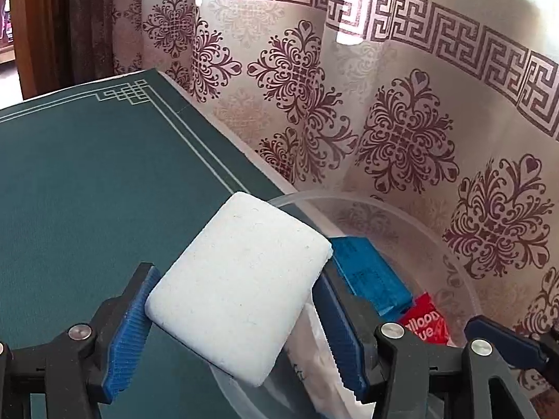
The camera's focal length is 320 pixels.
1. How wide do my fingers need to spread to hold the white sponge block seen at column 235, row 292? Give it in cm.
4.3 cm
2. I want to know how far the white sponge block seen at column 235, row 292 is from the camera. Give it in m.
0.096 m
